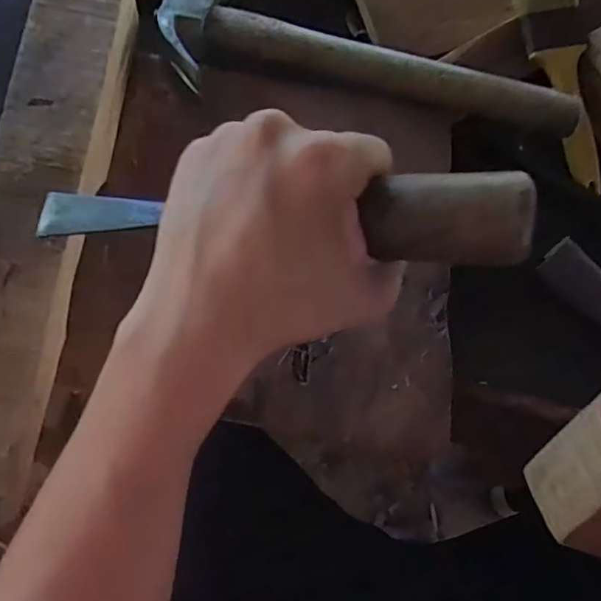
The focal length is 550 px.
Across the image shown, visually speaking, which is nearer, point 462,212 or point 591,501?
point 462,212

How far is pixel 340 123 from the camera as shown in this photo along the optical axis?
1.227ft

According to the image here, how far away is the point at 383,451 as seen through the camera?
0.307m

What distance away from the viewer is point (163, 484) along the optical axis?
22.6 centimetres

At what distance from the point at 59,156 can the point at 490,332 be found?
337 mm

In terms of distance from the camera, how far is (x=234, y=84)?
0.369 meters

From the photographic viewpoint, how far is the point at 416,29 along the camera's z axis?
40.7cm

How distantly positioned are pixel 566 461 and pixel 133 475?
0.209 m

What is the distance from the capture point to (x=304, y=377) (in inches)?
12.29

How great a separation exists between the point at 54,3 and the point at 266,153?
216 mm

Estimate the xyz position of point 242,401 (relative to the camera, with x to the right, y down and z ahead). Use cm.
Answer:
(-3.2, 5.6, 30.3)

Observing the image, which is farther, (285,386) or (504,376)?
(504,376)

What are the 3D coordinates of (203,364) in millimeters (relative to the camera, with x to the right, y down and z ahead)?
(-36, 24, 203)

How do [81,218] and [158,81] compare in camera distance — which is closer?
[81,218]

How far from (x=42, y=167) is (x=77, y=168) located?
0.055 ft

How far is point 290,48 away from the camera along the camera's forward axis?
0.359 m

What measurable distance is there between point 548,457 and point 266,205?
208 mm

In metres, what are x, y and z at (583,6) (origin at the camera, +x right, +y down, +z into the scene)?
(0.208, -0.216, 0.398)

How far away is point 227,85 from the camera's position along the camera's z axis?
369 millimetres

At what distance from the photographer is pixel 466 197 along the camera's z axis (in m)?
0.183

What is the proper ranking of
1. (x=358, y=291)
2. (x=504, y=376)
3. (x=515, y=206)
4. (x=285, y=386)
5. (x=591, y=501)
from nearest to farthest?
(x=515, y=206) → (x=358, y=291) → (x=591, y=501) → (x=285, y=386) → (x=504, y=376)

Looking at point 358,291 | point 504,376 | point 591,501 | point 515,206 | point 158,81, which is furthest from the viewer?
point 504,376

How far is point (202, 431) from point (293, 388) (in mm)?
99
